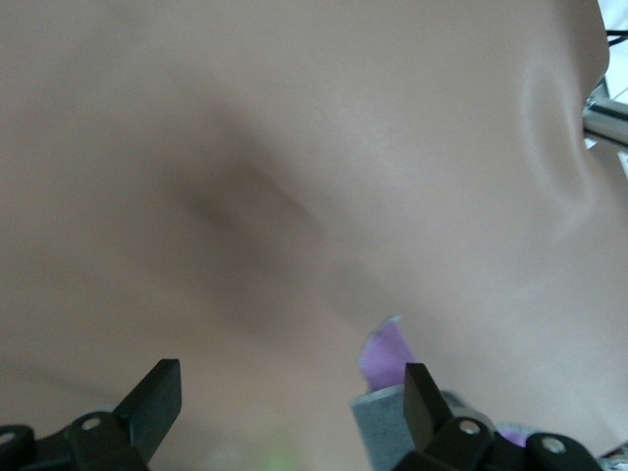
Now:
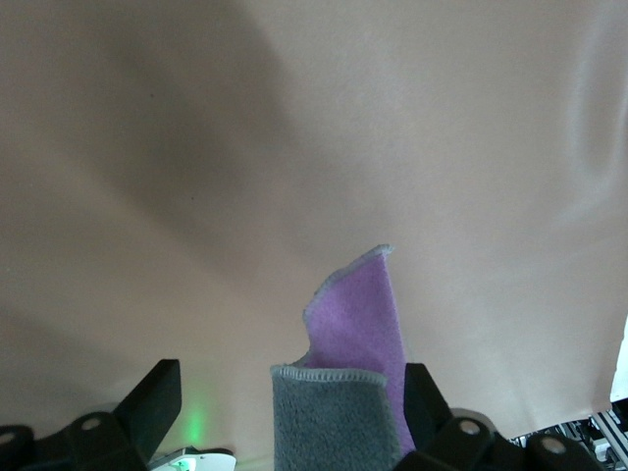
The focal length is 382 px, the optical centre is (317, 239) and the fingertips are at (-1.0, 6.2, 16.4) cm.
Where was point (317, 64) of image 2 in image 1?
[335, 169]
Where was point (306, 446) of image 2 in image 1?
[385, 440]
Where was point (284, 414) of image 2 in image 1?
[366, 426]
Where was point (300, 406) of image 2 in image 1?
[375, 418]
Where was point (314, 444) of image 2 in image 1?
[389, 437]
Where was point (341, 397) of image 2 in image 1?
[398, 402]
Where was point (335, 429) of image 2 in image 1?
[400, 423]
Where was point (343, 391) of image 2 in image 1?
[399, 398]
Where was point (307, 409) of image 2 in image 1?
[380, 418]
